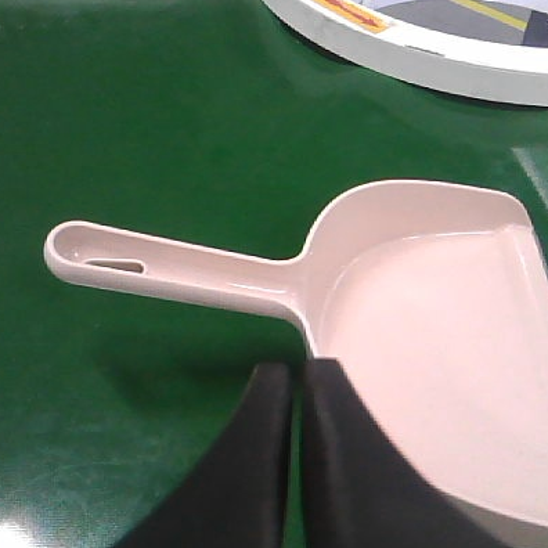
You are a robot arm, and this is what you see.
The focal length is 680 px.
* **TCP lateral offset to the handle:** 9.6cm to the left
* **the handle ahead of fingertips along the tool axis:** 19.8cm
